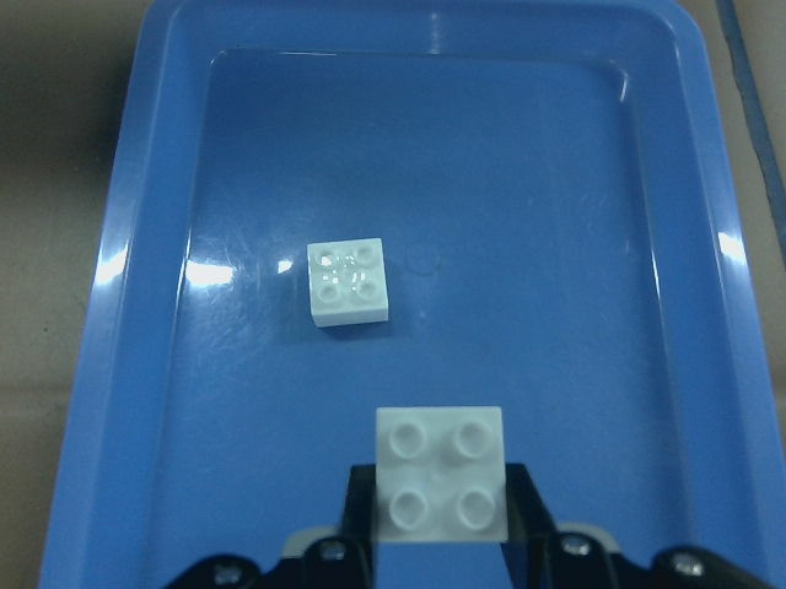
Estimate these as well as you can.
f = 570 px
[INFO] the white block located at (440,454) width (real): 31 mm
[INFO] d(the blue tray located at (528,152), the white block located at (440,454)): 186 mm
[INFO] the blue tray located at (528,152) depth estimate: 281 mm
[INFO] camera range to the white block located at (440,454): 140 mm
